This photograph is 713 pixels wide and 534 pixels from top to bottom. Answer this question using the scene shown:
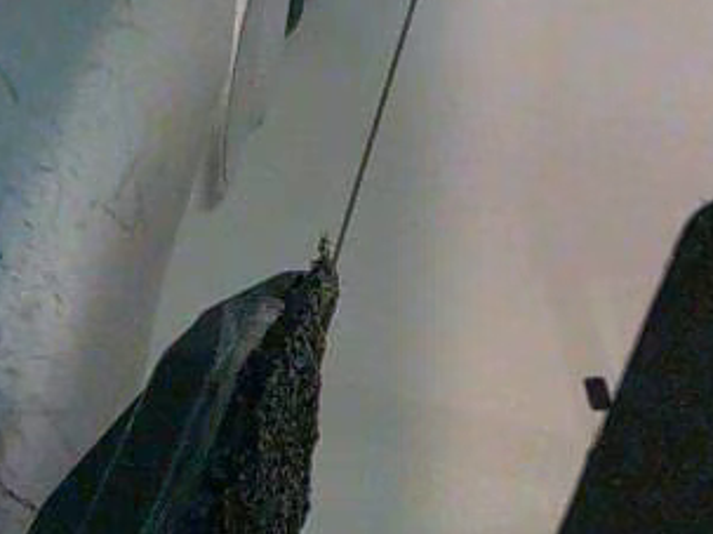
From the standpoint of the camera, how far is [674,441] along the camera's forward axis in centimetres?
73.5

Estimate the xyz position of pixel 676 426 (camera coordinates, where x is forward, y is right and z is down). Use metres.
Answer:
(0.730, 0.249, 0.125)

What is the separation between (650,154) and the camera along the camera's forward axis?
2.033ft

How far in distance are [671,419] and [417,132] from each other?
31.0cm

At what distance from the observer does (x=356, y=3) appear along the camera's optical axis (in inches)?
23.35

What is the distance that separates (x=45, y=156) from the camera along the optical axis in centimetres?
11.9

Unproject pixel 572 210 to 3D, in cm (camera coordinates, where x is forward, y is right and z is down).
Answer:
(63.8, 14.7, -3.9)

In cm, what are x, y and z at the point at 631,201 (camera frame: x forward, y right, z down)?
(63.3, 18.7, -4.5)

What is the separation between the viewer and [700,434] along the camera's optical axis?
732mm

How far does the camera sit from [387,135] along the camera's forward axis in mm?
625

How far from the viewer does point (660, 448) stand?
2.425 feet

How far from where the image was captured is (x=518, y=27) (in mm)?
594

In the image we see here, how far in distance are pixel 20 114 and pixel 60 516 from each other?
0.191 feet

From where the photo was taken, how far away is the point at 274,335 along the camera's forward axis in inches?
3.67
